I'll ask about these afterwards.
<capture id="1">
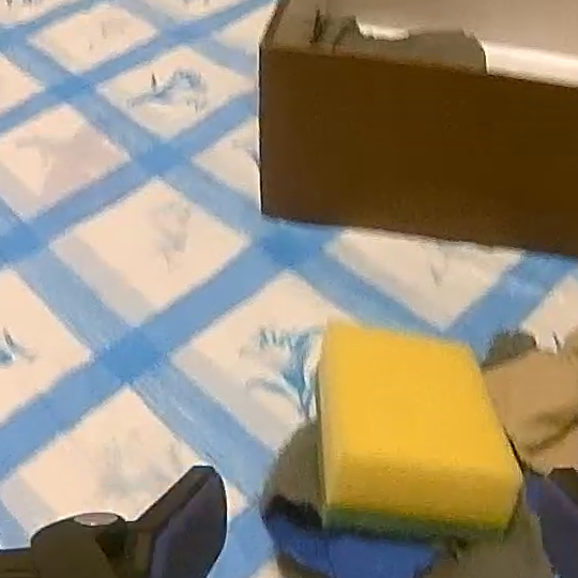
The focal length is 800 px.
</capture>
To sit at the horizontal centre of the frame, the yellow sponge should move left.
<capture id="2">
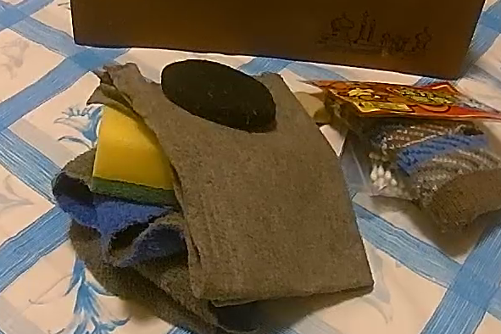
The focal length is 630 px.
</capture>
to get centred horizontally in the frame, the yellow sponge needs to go right.
